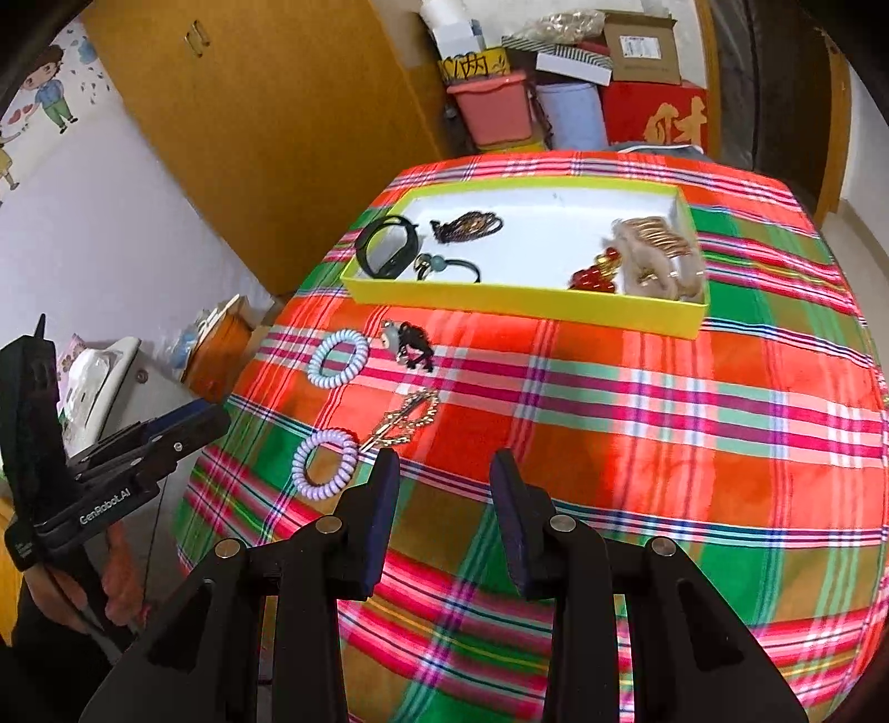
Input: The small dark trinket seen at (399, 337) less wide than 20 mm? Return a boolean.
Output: false
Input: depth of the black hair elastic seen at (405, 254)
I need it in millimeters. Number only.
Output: 303
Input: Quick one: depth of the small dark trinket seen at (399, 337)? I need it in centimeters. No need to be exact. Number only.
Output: 24
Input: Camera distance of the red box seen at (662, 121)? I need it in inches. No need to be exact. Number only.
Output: 27
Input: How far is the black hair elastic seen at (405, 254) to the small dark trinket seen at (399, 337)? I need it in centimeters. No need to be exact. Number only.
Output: 11
